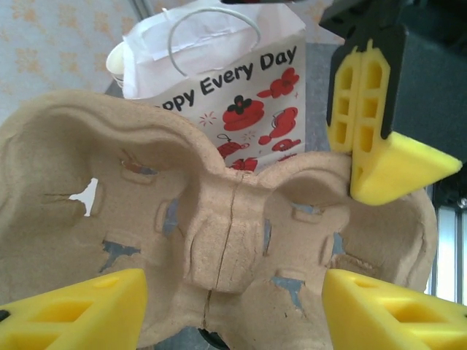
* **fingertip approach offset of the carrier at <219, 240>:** 3.2 cm.
